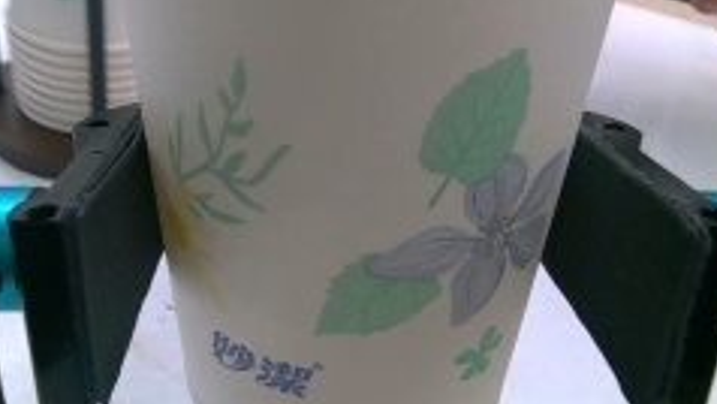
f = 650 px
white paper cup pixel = (375, 131)
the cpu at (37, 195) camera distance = No cpu in view.
